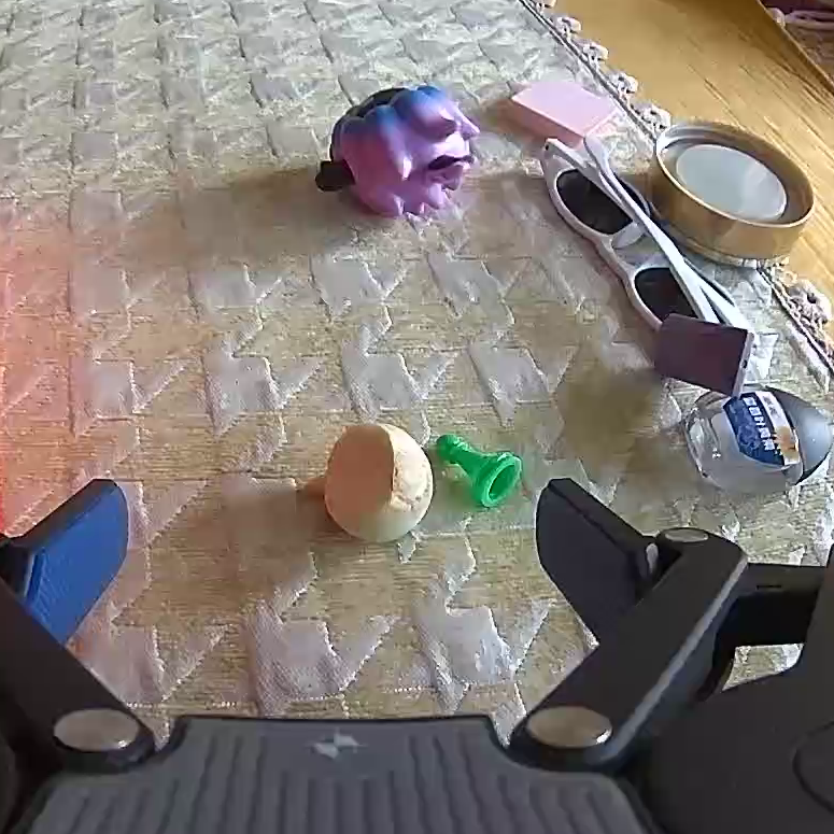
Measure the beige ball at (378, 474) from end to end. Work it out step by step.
Real span ≈ 3.1 cm
Opposite edges: (378, 424), (378, 541)
Apparent span = 541 − 424 = 117 px
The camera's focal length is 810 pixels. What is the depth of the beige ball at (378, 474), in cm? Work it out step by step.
Depth = focal length × real span / apparent span = 810 × 3.1 / 117 = 21.5 cm
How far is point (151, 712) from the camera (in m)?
0.17
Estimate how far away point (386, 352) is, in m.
0.27
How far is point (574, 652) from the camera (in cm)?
19.1
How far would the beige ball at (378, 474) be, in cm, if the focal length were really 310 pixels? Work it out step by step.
Depth = focal length × real span / apparent span = 310 × 3.1 / 117 = 8.2 cm
